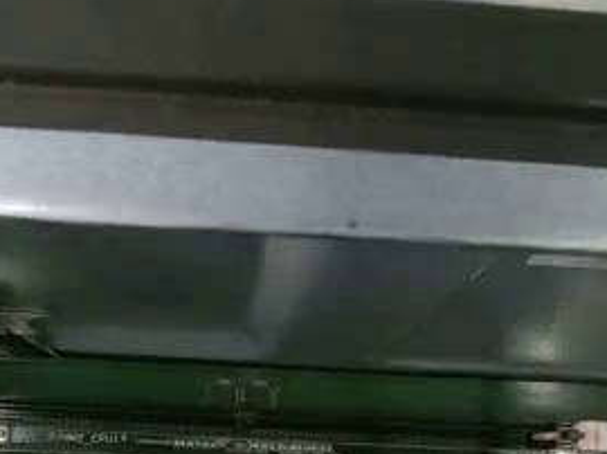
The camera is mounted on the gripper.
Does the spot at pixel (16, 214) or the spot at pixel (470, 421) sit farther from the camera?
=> spot at pixel (470, 421)
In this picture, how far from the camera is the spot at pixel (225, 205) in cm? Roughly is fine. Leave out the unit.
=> 6
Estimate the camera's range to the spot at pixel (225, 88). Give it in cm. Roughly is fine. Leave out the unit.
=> 7
